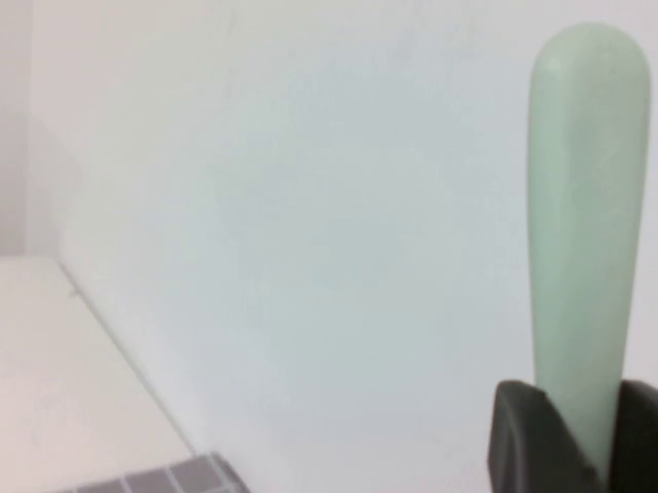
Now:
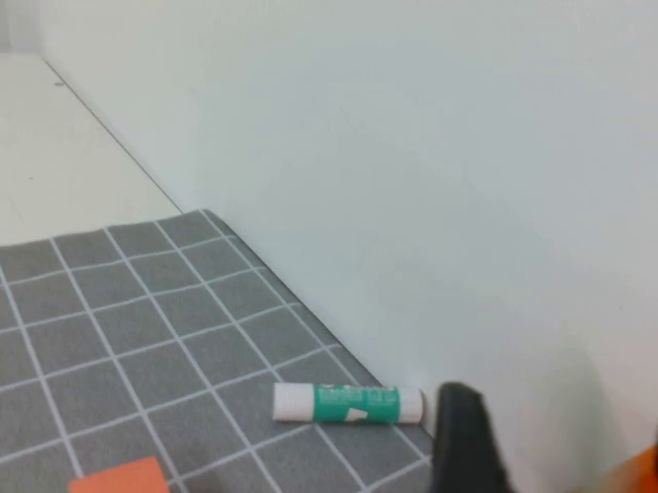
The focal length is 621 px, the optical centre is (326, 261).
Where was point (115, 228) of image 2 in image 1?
[131, 477]
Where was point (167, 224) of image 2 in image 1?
[178, 471]
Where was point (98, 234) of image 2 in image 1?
[116, 484]
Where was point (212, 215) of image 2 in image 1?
[218, 458]
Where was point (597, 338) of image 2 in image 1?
out of view
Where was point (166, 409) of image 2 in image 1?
out of view
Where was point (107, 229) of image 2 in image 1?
[124, 479]
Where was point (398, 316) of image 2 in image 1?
out of view
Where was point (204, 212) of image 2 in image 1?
[211, 455]
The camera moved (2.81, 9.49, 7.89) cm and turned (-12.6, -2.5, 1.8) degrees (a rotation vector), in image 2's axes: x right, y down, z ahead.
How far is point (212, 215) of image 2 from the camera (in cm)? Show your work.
Same point in image 1: (218, 458)
Lens distortion: small
With the camera's turn undone = (218, 458) rotated by (12.6, 2.5, -1.8) degrees = (254, 317)
Parallax in y = 317 − 215 = 102 px
Pixels from centre = 317 − 261 = 56 px
Depth = (focal length × move down − pixels from centre × move ahead) / parallax = (621 × 9.49 − 56 × 7.89) / 102 = (5893.29 − 441.84) / 102 = 5451.45 / 102 = 53.4 cm
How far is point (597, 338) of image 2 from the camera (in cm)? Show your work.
Same point in image 1: out of view, so can't triangulate
Depth by eye ≈ 25.2 cm
